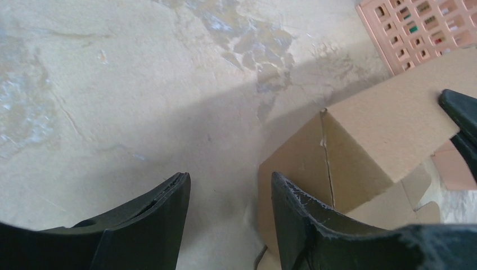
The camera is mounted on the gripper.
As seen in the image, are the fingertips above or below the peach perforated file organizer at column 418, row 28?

below

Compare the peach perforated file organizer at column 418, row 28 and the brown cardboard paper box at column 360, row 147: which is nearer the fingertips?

the brown cardboard paper box

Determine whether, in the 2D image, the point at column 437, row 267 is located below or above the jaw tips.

below

